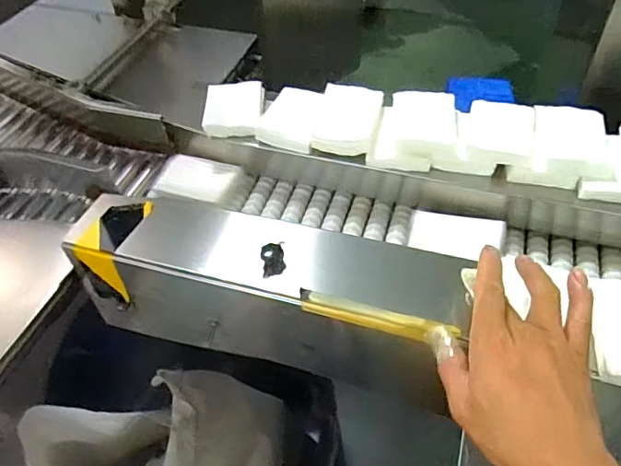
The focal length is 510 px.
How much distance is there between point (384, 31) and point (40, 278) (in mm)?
2178

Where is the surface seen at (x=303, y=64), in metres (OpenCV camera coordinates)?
(-0.024, -0.573, 1.745)

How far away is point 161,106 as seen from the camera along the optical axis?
997 millimetres

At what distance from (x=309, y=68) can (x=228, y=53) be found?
77.0 centimetres

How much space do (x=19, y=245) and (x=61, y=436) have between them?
1.055 feet

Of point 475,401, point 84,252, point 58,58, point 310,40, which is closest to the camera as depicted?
point 475,401

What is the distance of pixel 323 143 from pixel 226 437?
476mm

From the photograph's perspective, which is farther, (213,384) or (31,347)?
(31,347)

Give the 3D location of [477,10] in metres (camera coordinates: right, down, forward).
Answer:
(0.780, -1.038, 2.387)

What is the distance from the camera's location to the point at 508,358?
0.34 m

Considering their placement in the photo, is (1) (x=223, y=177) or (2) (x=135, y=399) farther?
(2) (x=135, y=399)

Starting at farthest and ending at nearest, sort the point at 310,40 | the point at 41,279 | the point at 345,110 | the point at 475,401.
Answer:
the point at 310,40, the point at 41,279, the point at 345,110, the point at 475,401

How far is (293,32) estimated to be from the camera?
167.3 cm

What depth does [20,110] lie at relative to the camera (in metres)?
0.83

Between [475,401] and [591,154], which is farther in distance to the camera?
[591,154]

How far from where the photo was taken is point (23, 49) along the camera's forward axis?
82.6 centimetres

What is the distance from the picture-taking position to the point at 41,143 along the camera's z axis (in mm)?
774

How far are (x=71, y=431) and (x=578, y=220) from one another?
2.668 ft

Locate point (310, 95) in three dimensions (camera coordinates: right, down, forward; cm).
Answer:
(0.1, -17.9, 66.3)

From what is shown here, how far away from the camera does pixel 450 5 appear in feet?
7.97

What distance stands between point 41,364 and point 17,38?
0.57m

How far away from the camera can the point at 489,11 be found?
2.37 metres

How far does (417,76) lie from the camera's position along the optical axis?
2347mm
